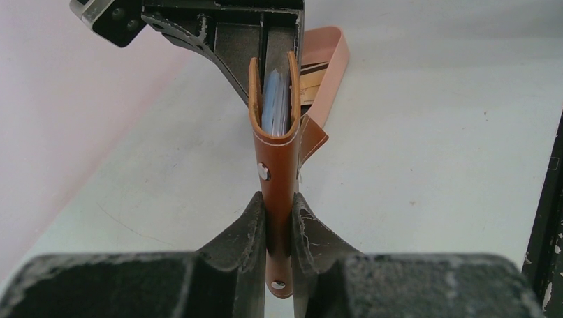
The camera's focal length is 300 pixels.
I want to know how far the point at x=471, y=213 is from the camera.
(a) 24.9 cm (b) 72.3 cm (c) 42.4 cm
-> a
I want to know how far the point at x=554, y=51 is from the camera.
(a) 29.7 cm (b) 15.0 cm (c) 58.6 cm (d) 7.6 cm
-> a
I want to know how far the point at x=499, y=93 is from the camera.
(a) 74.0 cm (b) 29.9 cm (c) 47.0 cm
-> b
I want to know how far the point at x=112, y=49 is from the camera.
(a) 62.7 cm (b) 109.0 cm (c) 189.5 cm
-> a
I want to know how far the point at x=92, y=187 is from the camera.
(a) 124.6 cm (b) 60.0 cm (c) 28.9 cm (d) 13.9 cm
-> b
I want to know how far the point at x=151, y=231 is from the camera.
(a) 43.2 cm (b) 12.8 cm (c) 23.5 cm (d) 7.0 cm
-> a
